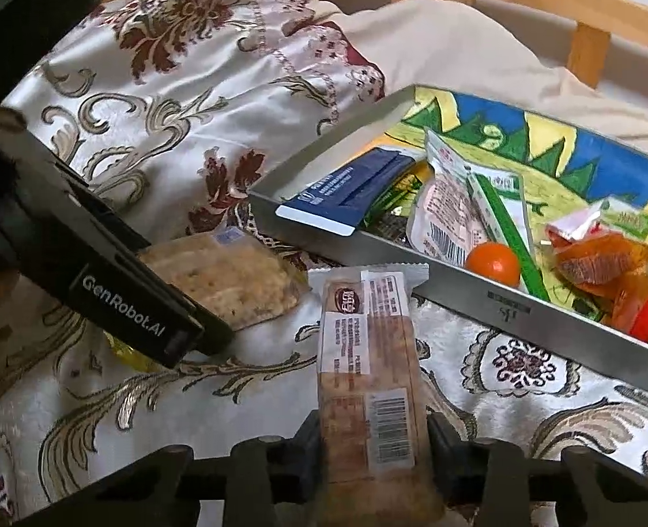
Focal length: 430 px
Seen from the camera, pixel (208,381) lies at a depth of 7.4 inches.
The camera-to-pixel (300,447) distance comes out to 3.7 inches.
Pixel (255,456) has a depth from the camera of 3.3 inches.
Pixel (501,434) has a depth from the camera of 6.1 inches.
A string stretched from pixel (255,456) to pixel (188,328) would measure 2.6 inches.
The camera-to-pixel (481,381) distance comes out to 7.9 inches.
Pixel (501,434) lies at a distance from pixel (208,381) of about 5.2 inches.
